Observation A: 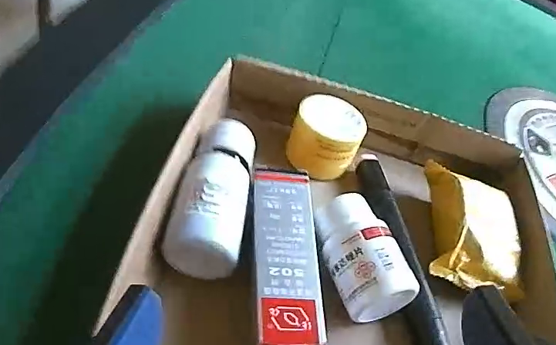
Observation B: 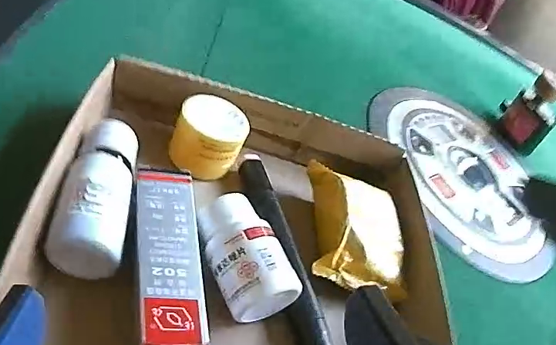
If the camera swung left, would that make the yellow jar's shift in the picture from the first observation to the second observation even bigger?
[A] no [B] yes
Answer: [A]
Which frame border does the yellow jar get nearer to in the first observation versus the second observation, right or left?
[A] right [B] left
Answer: [A]
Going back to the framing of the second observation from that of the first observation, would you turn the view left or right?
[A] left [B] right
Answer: [B]
